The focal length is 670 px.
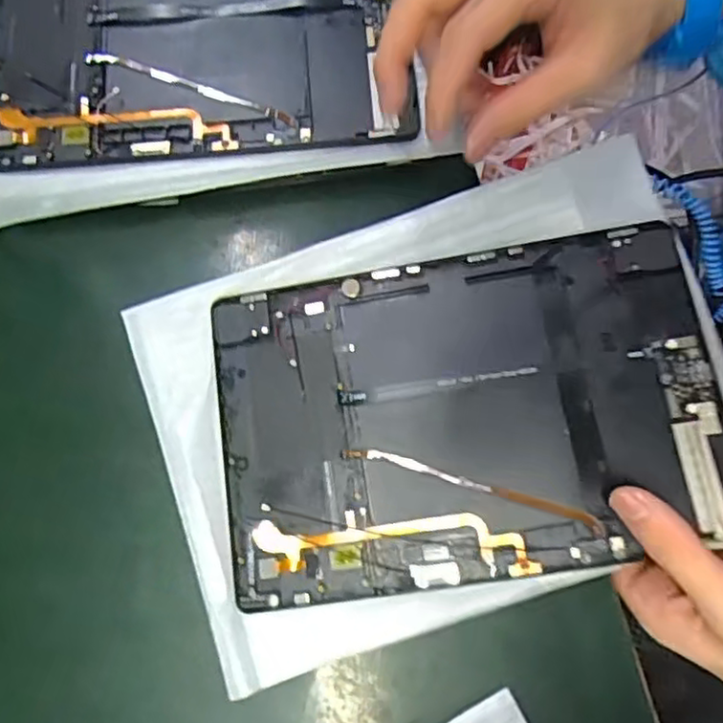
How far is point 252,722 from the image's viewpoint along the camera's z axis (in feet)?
1.028

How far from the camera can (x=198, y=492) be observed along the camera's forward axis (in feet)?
1.071

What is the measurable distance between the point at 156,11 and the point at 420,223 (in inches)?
7.56

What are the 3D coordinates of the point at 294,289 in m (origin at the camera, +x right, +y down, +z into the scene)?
(-0.035, -0.038, 0.348)

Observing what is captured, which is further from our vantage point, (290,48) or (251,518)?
(290,48)

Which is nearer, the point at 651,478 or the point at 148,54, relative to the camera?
the point at 651,478

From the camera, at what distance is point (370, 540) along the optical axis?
1.046 feet

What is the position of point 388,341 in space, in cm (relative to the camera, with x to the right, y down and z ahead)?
(1.4, -1.0, 33.9)

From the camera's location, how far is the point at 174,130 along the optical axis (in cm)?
34.4

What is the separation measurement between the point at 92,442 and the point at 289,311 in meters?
0.119

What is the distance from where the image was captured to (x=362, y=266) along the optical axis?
0.349 meters

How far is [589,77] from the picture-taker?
11.53 inches

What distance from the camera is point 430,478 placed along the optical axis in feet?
1.063

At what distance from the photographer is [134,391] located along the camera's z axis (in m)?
0.343

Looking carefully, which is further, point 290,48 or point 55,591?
point 290,48

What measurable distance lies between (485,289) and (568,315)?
0.042 meters

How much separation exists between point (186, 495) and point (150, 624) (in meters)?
0.063

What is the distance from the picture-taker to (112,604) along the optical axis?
1.065 ft

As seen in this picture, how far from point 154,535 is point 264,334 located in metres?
0.112

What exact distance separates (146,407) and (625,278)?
0.819 ft

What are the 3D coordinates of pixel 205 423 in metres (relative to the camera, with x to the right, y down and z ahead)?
(-0.078, 0.031, 0.335)
